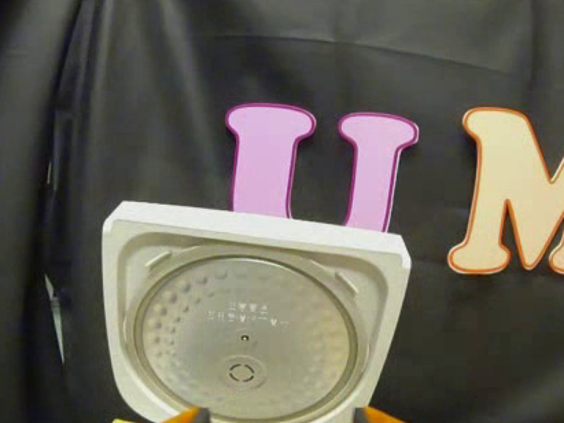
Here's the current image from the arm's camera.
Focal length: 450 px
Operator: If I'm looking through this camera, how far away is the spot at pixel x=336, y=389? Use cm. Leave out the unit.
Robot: 33.5
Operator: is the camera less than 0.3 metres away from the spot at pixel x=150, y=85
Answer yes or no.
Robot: no
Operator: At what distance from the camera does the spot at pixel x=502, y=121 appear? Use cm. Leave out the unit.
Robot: 61.4
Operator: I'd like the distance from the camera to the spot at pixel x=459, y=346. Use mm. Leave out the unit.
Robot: 668
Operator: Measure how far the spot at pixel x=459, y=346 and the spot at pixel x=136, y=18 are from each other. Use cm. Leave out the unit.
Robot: 83.4
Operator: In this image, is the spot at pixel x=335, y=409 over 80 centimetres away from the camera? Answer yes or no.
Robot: no
